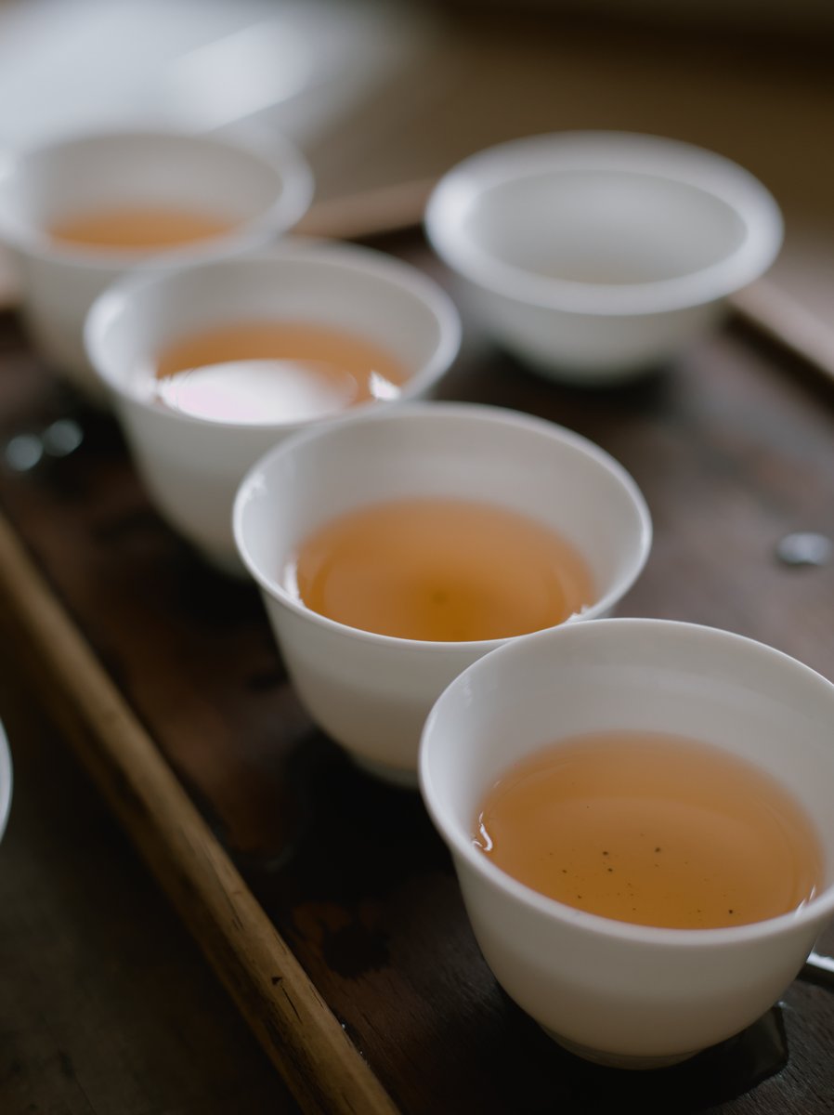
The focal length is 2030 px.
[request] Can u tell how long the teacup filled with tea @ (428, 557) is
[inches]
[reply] About 2.4 inches.
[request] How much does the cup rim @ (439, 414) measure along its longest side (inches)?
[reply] About 2.5 inches.
